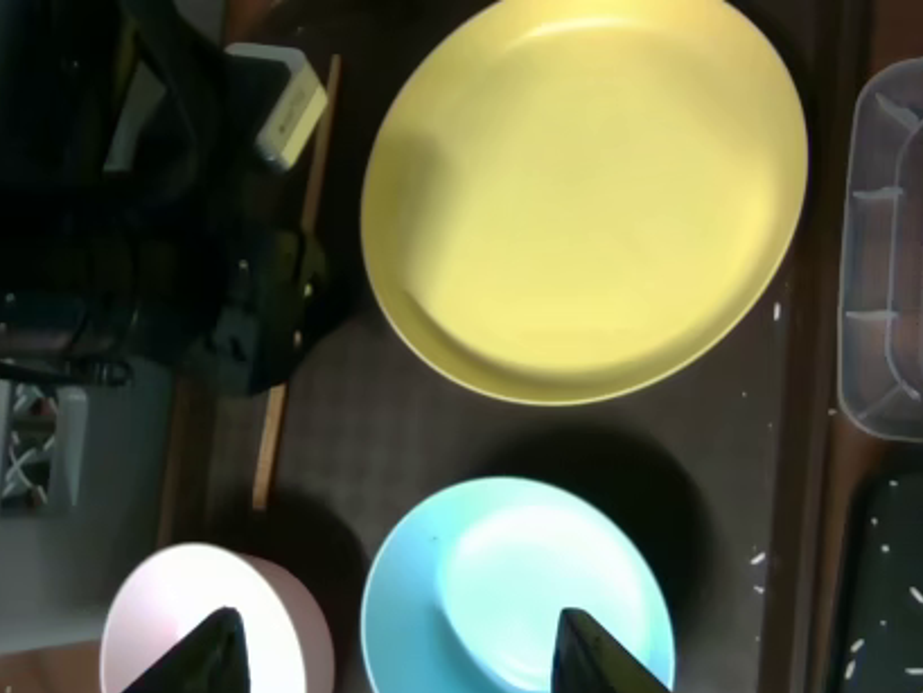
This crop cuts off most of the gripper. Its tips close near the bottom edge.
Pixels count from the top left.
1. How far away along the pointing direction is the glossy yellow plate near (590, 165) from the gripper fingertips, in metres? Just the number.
0.260
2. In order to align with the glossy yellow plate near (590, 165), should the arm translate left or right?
right
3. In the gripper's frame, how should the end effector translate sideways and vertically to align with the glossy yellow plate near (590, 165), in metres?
right: 0.085, up: 0.033
